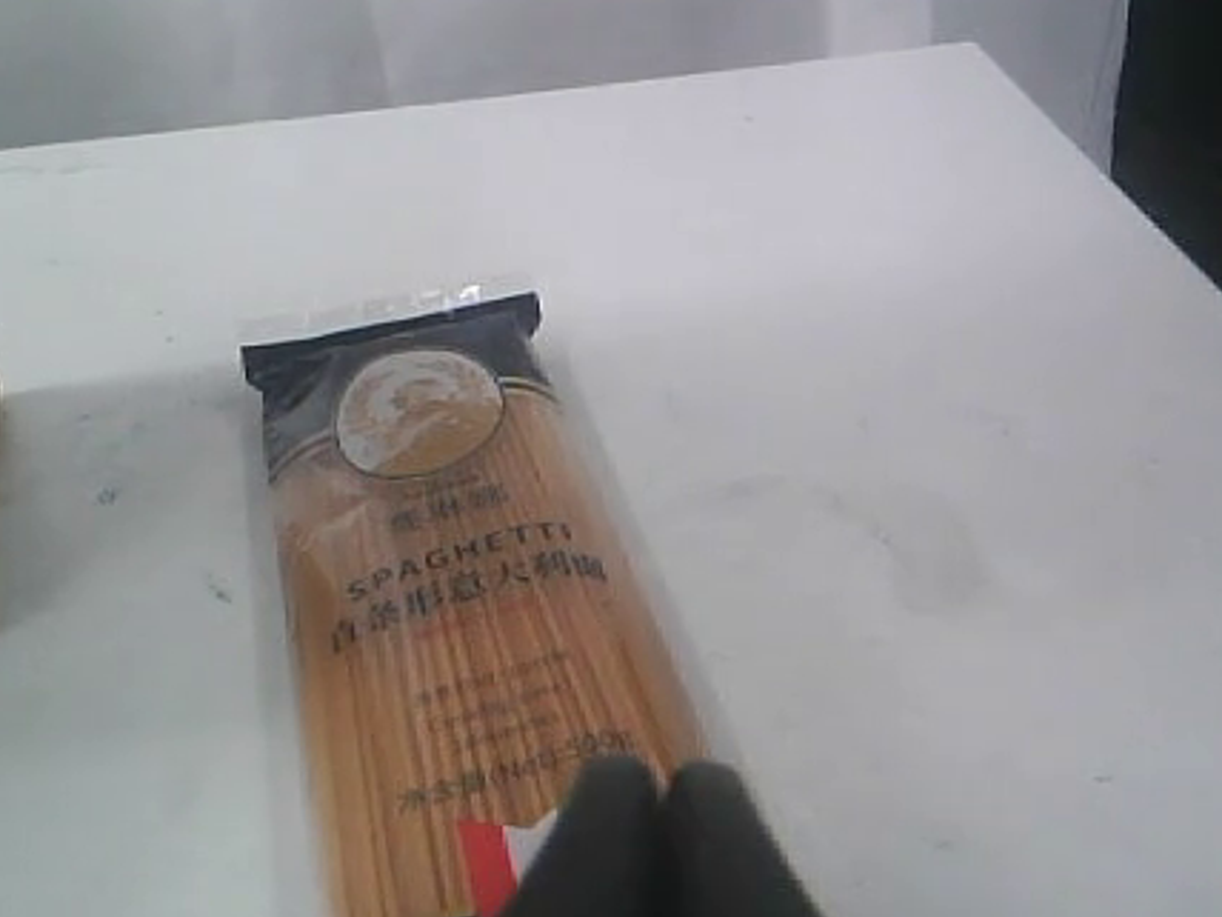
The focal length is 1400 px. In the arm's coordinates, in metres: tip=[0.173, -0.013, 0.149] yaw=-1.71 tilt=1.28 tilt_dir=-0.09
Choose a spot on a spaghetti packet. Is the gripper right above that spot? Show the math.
Spaghetti packet: pixel (478, 644)
Spot straight below the gripper: below the image
Error right in the image ≈ -0.058 m
Error up in the image ≈ 0.169 m
Image right, in the arm's axes = (cos(yaw), sin(yaw)) = (cos(-1.71), sin(-1.71)) = (-0.139, -0.990)
Image up, in the arm's axes = (-sin(yaw), cos(yaw)) = (0.990, -0.139)
Move = error right * image right + error up * image up = -0.058 * (-0.139, -0.990) + 0.169 * (0.990, -0.139) = (0.175, 0.034) m
Goal = tip + move = (0.173, -0.013) + (0.175, 0.034) = (0.348, 0.021) m
Length of the move = sqrt(0.175^2 + 0.034^2) = 0.178 m
Lined up (within 0.02 m)? 0.178 >= 0.02, so no
